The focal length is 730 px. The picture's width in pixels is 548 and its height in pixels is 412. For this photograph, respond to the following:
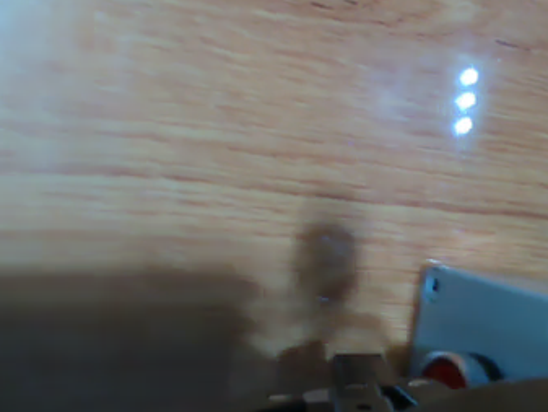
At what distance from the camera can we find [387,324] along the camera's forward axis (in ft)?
0.869

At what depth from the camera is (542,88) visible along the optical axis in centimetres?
28.0

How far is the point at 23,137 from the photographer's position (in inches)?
8.24

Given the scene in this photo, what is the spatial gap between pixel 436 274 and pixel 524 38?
0.093m

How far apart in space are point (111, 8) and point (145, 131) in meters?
0.037

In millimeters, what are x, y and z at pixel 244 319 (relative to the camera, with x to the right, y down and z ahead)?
(-10, 38, 243)

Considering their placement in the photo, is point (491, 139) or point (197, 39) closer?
point (197, 39)

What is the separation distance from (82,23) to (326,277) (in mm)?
115

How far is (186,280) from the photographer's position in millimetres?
234

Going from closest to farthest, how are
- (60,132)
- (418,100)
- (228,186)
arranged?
(60,132), (228,186), (418,100)

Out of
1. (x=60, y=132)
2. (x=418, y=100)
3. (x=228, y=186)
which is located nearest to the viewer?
(x=60, y=132)

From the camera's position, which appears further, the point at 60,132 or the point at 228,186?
the point at 228,186

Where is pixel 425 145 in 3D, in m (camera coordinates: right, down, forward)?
(0.053, -0.021, 0.263)

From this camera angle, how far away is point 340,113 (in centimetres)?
24.9

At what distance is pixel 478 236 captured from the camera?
0.276 m

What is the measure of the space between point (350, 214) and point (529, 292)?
64 millimetres

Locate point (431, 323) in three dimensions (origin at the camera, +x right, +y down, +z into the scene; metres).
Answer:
(0.054, 0.041, 0.258)

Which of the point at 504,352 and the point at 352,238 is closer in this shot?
the point at 504,352

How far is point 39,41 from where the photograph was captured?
0.683ft

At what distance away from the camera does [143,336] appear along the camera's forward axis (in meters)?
0.230

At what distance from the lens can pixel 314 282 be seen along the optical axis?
25.2 cm

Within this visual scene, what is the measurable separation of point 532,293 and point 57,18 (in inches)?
6.21

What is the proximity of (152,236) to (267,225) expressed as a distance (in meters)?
0.039
